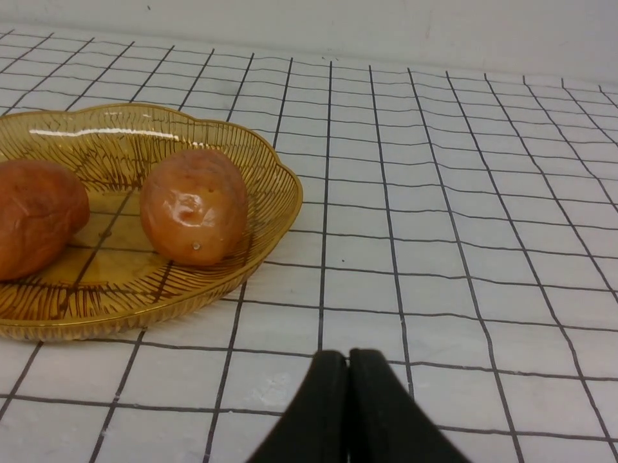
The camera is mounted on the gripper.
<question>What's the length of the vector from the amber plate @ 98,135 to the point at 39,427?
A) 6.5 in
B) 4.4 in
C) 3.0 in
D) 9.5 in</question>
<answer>D</answer>
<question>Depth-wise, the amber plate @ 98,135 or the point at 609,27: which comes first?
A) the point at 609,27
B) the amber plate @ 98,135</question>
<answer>B</answer>
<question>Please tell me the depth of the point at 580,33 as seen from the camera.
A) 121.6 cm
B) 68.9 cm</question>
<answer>B</answer>
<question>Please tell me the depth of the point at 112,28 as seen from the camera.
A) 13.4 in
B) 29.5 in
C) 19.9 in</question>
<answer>B</answer>
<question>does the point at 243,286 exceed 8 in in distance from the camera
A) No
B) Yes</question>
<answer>B</answer>
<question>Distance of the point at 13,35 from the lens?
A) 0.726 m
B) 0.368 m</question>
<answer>A</answer>
